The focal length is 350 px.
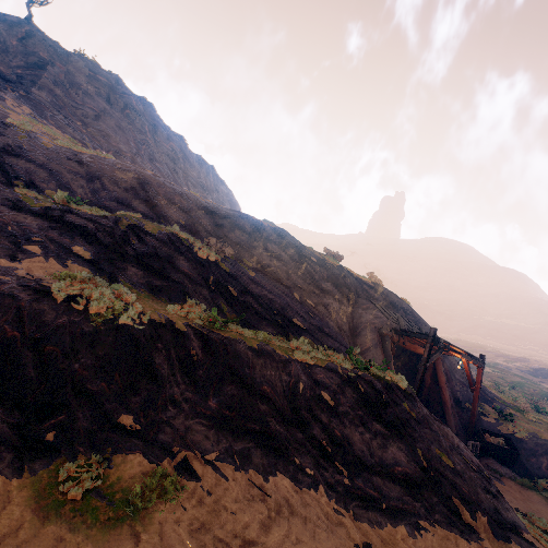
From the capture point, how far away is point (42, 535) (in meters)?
3.66

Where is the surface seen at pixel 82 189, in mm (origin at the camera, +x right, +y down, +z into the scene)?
(-6843, -3049, 12912)

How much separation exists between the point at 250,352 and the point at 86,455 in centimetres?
353

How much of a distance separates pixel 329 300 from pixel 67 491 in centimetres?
1231

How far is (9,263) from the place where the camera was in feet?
23.4

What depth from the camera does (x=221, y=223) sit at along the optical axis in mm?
15708

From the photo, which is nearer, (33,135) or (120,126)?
(33,135)

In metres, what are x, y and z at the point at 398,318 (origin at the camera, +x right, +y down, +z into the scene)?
(6.43, 2.26, 17.58)

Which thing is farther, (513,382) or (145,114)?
(513,382)

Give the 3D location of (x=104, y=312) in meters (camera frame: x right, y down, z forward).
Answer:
(-2.91, 0.66, 6.22)

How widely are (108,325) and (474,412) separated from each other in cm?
1741

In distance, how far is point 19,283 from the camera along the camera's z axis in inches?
243

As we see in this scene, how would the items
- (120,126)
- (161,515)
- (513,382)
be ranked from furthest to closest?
(513,382) → (120,126) → (161,515)

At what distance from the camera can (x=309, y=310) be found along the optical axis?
44.3 feet

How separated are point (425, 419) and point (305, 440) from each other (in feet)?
13.1

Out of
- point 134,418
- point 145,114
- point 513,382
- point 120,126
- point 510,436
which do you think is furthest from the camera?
point 513,382

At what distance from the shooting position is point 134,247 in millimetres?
9916

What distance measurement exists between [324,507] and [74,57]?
39513 millimetres

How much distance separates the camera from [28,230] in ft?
28.1

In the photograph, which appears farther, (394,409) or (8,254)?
(394,409)

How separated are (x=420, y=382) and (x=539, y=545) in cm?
705

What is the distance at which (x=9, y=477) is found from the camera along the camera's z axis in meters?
4.11

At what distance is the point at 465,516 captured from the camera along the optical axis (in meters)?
6.76
